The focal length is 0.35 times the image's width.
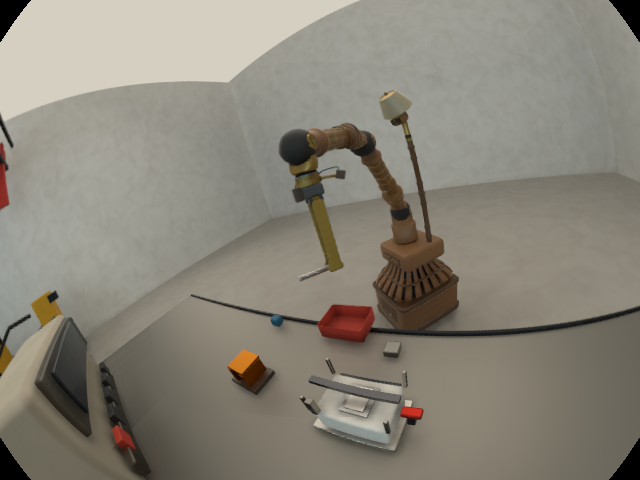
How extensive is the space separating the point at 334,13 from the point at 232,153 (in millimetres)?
6076

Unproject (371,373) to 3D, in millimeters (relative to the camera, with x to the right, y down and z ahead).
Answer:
(138, 358, 524)

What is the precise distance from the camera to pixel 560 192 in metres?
2.639

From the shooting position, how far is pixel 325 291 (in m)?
2.645

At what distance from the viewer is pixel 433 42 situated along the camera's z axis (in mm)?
3752

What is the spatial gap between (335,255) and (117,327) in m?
5.399

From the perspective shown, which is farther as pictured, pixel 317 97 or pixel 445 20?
pixel 317 97

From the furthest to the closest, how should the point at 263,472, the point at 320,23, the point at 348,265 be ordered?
the point at 320,23 → the point at 348,265 → the point at 263,472

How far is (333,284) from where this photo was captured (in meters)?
2.743

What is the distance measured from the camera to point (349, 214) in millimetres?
5760

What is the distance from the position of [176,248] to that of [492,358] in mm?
7018

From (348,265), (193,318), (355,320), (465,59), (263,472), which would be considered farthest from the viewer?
(465,59)

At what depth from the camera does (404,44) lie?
13.595 feet

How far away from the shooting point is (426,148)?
5.261m

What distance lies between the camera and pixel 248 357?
600mm

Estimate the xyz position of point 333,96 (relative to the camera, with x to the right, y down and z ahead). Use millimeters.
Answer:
(402, -4272, 5810)

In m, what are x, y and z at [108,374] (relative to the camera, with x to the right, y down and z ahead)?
(-0.978, 0.622, 0.581)

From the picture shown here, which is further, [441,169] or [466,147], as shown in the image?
[441,169]

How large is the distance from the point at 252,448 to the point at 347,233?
13.571 ft

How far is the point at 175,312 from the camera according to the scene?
123.5 cm

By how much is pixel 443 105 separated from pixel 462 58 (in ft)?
4.995

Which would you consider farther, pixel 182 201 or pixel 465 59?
pixel 182 201

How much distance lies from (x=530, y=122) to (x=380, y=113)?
166.67 inches
